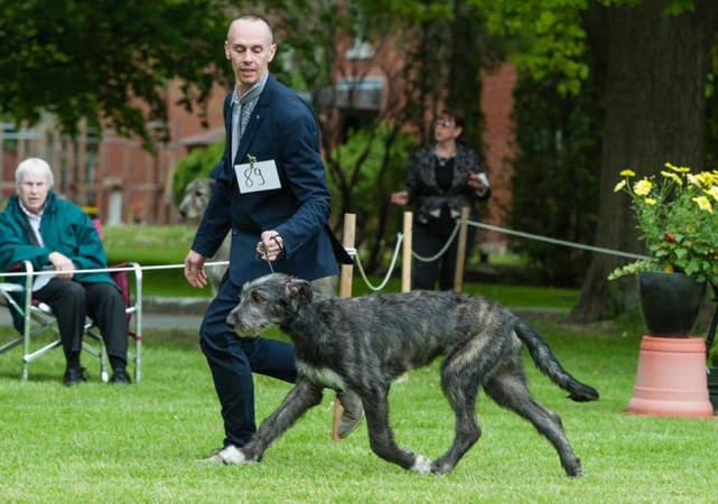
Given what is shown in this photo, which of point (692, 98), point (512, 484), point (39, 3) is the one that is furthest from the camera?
point (39, 3)

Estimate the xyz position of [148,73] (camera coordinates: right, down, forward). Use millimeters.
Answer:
(-3357, -2848, 23922)

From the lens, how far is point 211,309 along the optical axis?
24.1ft

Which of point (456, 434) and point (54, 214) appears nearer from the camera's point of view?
point (456, 434)

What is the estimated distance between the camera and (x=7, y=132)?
159 feet

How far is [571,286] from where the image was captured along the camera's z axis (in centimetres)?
2359

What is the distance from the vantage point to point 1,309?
1781cm

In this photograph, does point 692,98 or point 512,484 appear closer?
point 512,484

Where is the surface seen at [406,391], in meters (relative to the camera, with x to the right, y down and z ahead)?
(0.34, 1.02, 10.98)

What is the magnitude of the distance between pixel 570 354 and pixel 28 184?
5.31m

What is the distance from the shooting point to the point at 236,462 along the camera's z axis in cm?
729

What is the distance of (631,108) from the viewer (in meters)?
16.1

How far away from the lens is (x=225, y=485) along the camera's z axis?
6.67m

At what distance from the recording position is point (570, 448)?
733 cm

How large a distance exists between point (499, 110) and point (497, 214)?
724cm

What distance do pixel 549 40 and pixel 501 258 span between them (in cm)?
536

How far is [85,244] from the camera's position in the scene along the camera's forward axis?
11.3 meters

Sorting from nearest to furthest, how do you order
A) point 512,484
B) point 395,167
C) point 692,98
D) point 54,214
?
point 512,484 → point 54,214 → point 692,98 → point 395,167

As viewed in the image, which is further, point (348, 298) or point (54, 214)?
point (54, 214)

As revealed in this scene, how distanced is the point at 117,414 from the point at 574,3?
7.40m

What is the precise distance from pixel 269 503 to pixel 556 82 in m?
18.0

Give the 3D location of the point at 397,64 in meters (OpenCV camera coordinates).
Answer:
(0.68, -3.34, 26.75)

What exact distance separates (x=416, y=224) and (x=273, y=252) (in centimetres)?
744
